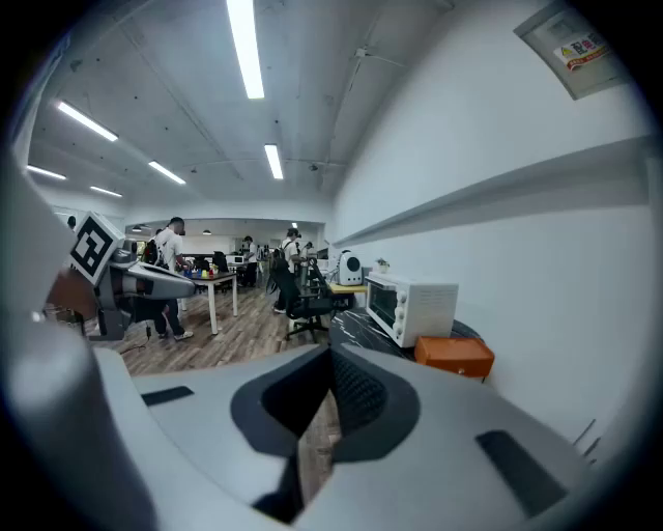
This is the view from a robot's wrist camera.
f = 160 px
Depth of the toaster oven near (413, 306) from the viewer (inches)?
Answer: Its depth is about 20.5 inches.
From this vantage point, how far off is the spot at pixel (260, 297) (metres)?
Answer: The camera is 3.750 metres from the spot at pixel (260, 297).
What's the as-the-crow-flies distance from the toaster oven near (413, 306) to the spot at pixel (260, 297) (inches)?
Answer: Close to 155.5 inches.
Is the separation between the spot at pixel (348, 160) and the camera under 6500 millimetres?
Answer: Yes.
